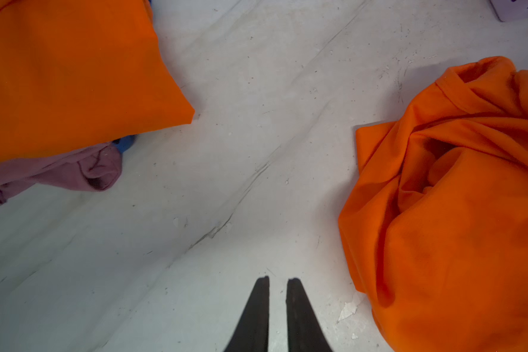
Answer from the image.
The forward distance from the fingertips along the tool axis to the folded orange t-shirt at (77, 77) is 12 cm.
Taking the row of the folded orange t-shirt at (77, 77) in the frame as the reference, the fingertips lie below it.
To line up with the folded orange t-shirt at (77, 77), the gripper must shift left.
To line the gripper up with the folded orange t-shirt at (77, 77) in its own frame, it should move 17 cm to the left and 8 cm up.
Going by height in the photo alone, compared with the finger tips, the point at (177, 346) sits lower.
